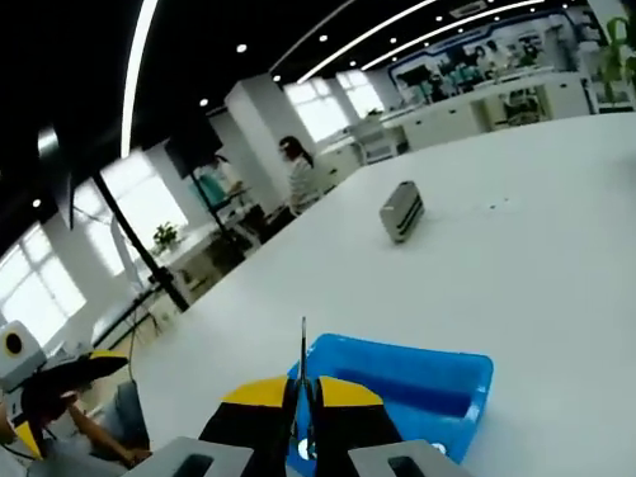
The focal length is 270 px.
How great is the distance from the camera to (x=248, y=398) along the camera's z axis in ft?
0.25

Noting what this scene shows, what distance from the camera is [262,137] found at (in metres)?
4.05

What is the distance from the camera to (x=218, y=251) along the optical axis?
2827 millimetres

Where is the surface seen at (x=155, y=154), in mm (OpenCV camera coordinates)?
(-2796, -1505, 3893)

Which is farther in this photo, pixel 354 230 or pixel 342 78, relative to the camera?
pixel 342 78

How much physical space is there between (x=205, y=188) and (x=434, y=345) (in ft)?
6.21

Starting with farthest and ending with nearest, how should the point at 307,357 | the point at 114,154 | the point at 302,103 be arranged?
1. the point at 302,103
2. the point at 114,154
3. the point at 307,357

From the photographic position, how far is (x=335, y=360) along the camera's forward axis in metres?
0.24

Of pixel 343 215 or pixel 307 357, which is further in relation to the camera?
pixel 343 215

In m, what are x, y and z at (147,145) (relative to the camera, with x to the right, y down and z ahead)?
(-2.935, -1.671, 3.807)

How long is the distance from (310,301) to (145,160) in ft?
15.35

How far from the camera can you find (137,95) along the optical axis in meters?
2.55

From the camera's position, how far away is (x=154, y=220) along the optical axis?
3.84m

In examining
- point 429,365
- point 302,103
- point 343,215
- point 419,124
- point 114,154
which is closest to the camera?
point 429,365

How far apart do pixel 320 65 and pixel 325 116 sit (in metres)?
1.17

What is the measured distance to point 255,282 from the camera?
0.61 meters

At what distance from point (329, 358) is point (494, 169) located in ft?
1.75

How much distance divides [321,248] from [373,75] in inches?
267.08

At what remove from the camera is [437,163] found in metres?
0.73

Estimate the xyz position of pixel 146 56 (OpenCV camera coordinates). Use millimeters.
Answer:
(-1798, -2009, 1955)

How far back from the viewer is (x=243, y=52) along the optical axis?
123.48 inches

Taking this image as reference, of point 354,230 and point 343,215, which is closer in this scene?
point 354,230

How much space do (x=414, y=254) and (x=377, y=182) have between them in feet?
1.70
